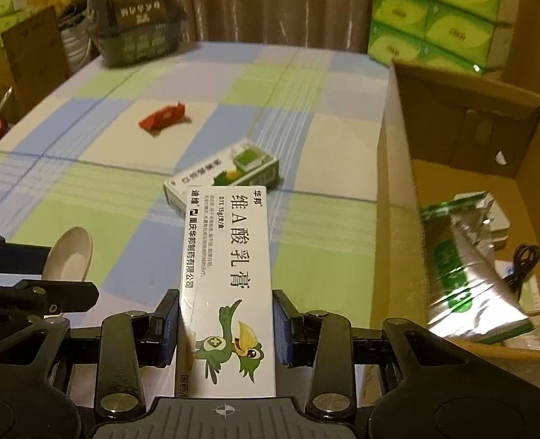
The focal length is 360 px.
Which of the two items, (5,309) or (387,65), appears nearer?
(5,309)

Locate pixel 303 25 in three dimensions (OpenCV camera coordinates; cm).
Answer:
(16.5, -83.0, 141.0)

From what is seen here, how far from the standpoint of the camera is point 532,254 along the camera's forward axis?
0.276 meters

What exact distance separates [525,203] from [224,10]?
144.7 centimetres

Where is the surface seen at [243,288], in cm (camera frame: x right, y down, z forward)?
(-1.0, 2.6, 13.3)

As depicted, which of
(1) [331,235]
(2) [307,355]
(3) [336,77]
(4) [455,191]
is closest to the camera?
(2) [307,355]

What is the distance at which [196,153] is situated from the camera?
0.444m

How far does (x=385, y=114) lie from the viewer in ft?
1.230

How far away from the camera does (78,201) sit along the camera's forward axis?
14.98 inches

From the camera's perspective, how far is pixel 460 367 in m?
0.067

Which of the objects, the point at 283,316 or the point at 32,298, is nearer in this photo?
the point at 283,316

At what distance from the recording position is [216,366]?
117 millimetres

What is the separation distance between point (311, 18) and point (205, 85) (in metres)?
1.055

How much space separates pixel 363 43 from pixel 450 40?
1022 millimetres

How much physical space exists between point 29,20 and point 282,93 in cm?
108.5

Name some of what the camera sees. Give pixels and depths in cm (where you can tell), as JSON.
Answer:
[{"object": "white ointment box", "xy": [226, 278], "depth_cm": 13.5}, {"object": "cardboard box", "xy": [395, 176]}]

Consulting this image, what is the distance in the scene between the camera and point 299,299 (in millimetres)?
300

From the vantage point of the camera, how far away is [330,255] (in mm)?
335
